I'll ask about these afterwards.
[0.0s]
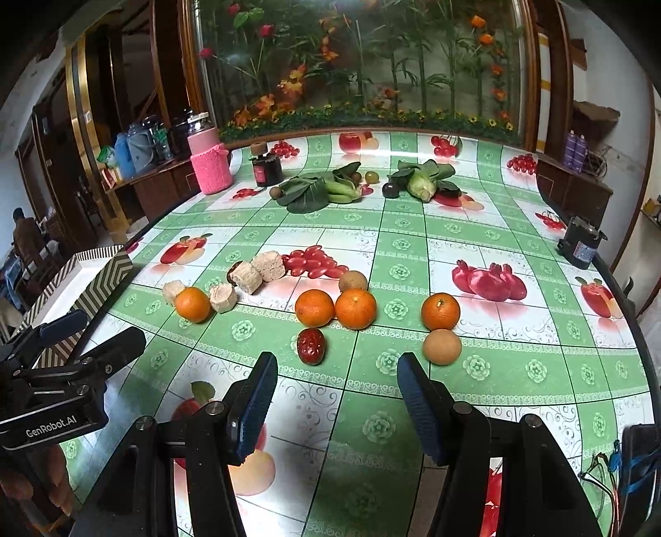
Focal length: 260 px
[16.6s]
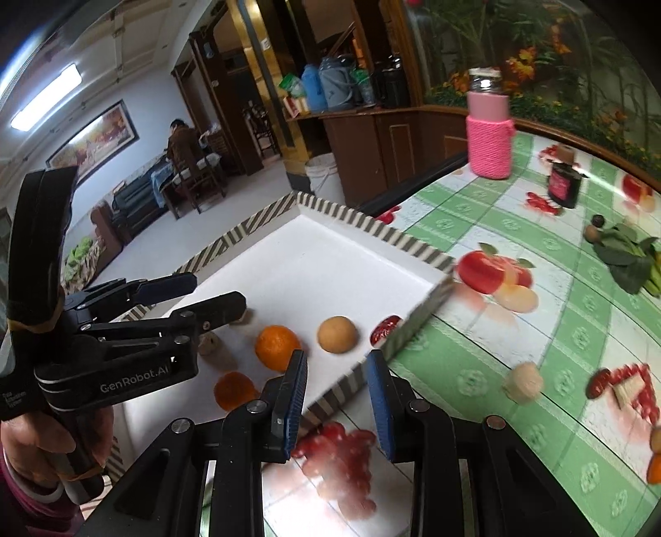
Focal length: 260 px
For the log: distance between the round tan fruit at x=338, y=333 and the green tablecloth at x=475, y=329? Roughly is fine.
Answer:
11 cm
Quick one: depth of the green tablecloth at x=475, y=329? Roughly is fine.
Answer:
18 cm
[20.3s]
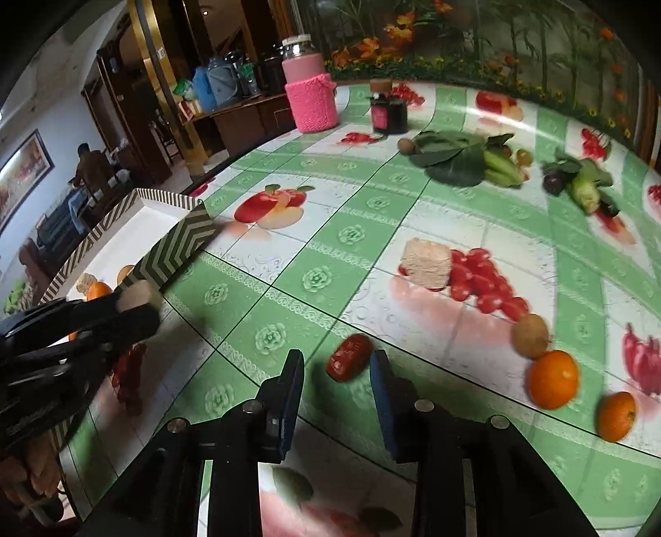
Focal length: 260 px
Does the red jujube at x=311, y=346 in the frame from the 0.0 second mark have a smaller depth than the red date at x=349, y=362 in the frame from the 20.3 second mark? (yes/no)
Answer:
No
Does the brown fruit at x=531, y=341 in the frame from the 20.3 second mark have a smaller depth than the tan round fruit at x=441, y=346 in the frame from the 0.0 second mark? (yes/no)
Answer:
Yes
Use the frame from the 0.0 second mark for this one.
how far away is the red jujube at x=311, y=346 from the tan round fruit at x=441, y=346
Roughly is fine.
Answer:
9 cm
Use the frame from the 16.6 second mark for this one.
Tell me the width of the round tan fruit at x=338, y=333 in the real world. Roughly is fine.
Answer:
3 cm
